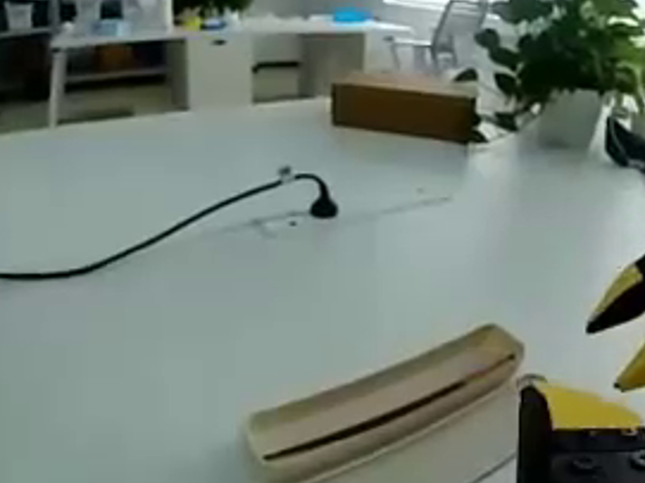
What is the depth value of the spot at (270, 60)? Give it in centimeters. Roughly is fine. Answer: Its depth is about 517 cm.
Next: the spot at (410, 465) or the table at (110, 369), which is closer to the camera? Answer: Going with the spot at (410, 465).
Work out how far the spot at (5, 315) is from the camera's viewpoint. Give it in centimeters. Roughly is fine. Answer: 43 cm.
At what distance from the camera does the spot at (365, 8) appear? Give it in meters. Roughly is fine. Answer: The camera is 4.83 m from the spot at (365, 8).
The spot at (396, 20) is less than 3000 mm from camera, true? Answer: No.
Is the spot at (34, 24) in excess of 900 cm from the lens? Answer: No.
